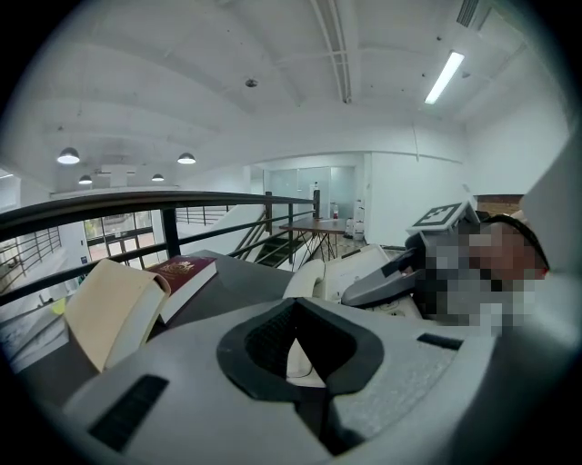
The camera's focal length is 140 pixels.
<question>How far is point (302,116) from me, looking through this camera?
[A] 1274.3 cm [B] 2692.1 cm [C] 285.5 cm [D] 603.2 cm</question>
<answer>C</answer>
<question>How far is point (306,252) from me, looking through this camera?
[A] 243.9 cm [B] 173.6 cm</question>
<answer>A</answer>
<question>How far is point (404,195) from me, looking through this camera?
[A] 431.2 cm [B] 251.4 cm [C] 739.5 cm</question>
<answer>B</answer>
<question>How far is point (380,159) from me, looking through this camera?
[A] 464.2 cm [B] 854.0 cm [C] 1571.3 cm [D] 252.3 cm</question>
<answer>D</answer>
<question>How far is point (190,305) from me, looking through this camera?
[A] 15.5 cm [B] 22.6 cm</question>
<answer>B</answer>
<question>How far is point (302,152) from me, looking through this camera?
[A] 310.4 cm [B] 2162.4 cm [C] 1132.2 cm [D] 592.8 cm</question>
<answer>A</answer>
